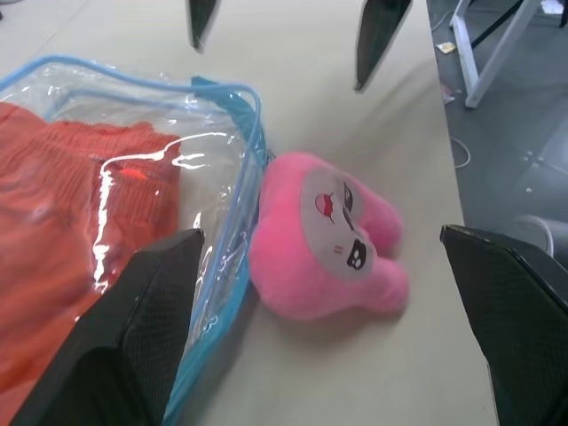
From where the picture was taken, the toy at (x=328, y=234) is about 6.0 inches away.
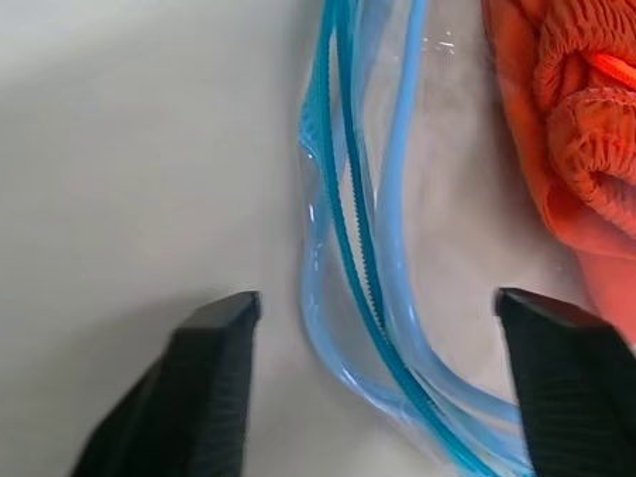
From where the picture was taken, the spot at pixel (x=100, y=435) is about 2.7 inches away.
